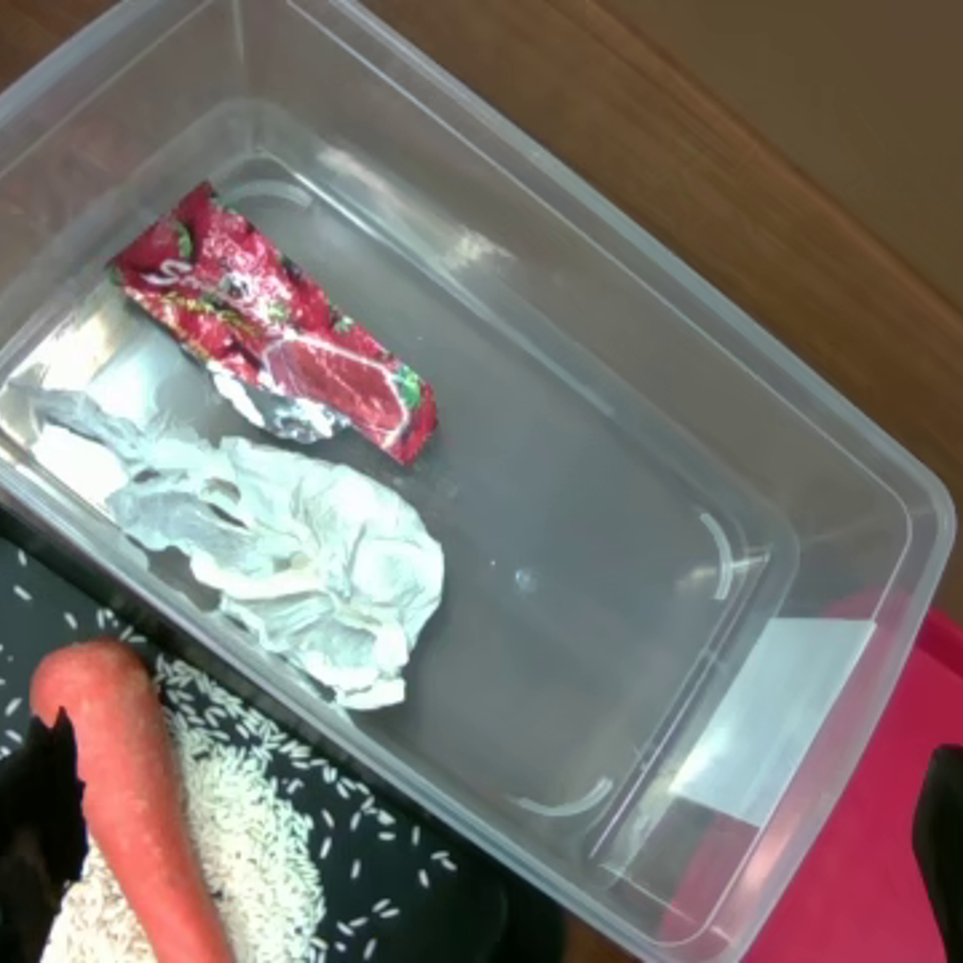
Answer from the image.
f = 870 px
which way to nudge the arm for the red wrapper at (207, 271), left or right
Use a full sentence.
From the hand's current position, the red wrapper at (207, 271) is to the left.
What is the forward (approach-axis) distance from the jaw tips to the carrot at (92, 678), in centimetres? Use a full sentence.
The forward distance from the fingertips along the approach axis to the carrot at (92, 678) is 15.5 cm.
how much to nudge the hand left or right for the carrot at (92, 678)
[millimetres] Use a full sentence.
Lining my fingers up with the carrot at (92, 678) takes a sideways move of 134 mm left.
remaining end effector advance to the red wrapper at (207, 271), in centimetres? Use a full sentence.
The axial distance from the jaws to the red wrapper at (207, 271) is 27.5 cm.
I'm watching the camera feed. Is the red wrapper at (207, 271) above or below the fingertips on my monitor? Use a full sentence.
The red wrapper at (207, 271) appears above the fingertips in the image.
